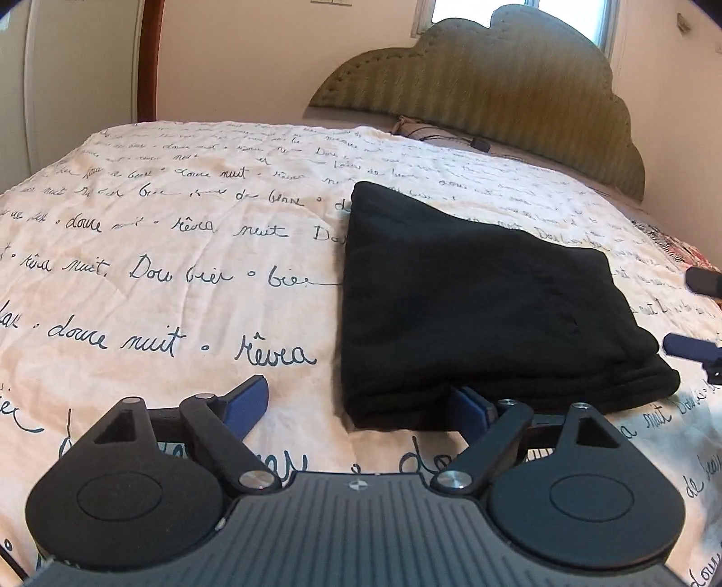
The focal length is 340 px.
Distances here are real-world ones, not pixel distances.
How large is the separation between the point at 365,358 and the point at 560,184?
2.667 feet

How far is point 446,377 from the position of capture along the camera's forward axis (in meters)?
0.152

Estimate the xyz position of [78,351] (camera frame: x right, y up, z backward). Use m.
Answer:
(-0.149, -0.028, -0.132)

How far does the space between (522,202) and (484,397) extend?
43.0 centimetres

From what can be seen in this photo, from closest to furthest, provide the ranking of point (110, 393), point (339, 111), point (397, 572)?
point (397, 572) < point (110, 393) < point (339, 111)

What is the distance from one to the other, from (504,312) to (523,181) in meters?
0.543

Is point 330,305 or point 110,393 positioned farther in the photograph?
point 330,305

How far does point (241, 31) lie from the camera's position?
1034 millimetres

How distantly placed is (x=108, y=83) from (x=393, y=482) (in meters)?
1.482

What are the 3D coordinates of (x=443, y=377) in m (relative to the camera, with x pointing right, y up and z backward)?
(0.041, -0.037, -0.152)

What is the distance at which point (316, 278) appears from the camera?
224mm

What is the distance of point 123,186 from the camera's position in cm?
28.3

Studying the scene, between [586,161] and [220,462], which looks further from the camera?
[586,161]

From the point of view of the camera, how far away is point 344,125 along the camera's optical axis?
1.349 metres

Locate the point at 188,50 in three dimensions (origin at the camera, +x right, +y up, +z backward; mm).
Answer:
(-746, 1106, -1038)

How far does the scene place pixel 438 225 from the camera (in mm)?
263

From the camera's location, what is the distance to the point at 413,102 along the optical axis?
128.0cm

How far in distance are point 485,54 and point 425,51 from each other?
0.942 feet

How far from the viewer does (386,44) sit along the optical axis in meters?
1.140

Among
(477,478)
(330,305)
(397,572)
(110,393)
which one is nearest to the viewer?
(397,572)

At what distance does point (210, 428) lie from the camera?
0.256ft

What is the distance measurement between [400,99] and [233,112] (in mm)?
749

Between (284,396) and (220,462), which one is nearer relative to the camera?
(220,462)
